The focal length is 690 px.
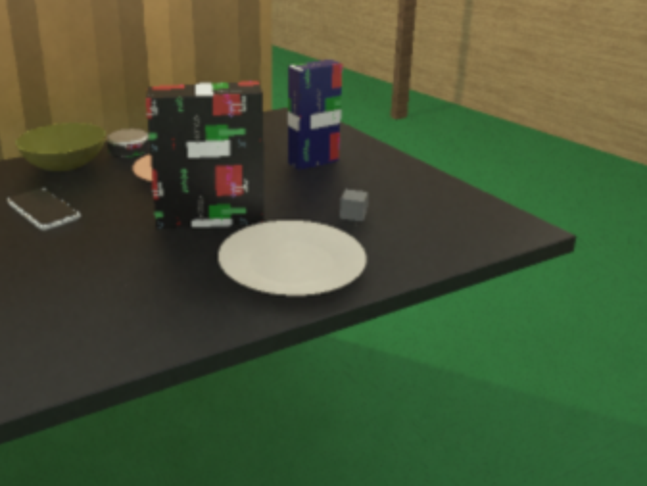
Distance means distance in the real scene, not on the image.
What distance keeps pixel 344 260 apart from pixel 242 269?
14.6cm

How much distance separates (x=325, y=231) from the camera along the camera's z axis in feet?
3.477

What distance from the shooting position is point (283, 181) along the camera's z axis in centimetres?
125.2

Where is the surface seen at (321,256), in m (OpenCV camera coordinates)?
(-0.003, 0.019, 1.012)

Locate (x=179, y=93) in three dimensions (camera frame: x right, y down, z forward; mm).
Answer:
(-212, -223, 992)

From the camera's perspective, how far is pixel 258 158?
3.434ft

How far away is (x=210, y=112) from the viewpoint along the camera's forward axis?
3.269 ft

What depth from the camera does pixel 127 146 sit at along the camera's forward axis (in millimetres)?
1316

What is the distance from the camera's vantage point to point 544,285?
243.5cm

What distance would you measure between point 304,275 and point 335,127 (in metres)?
0.432

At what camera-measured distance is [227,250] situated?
3.266 ft

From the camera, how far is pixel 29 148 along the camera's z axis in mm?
1290

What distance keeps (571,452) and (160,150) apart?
1.290m

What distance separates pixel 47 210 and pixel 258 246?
0.377 m

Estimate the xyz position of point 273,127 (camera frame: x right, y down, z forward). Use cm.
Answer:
(-10.8, -25.4, 150.7)

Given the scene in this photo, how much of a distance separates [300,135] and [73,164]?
1.415 feet

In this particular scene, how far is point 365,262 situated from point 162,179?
33.3 cm

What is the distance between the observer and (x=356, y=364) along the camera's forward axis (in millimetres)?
2018
